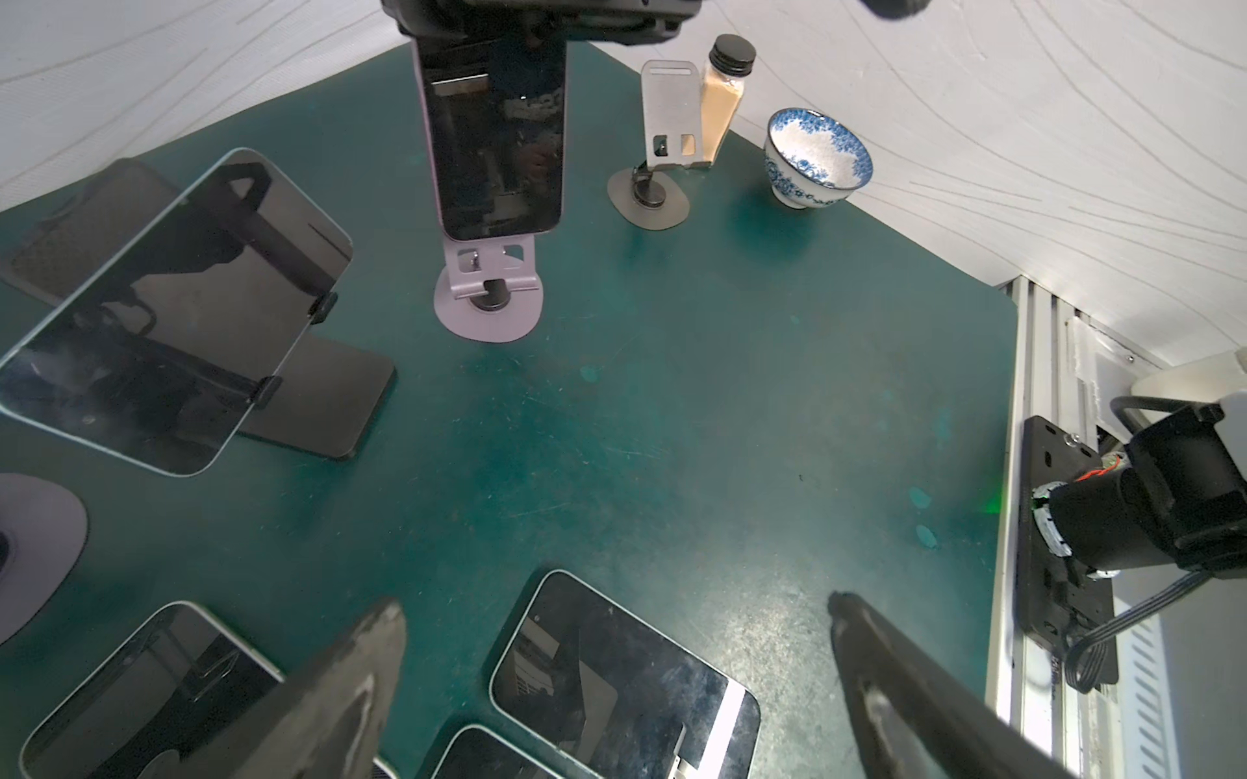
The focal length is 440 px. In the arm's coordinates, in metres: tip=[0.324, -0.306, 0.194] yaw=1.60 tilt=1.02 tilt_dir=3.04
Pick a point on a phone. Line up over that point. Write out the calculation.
Phone: at (184, 677)
Spot straight below the gripper: (546, 647)
Offset right in the image: about -0.168 m
Offset up in the image: about -0.010 m
Image right, in the arm's axes = (cos(yaw), sin(yaw)) = (cos(1.60), sin(1.60)) = (-0.029, 1.000)
Image up, in the arm's axes = (-sin(yaw), cos(yaw)) = (-1.000, -0.029)
Move = offset right * image right + offset up * image up = -0.168 * (-0.029, 1.000) + (-0.010) * (-1.000, -0.029) = (0.015, -0.168) m
Target = tip + move = (0.324, -0.306) + (0.015, -0.168) = (0.339, -0.474) m
Length of the move = sqrt(0.015^2 + (-0.168)^2) = 0.169 m
Already lined up (within 0.02 m)? 0.169 >= 0.02, so no
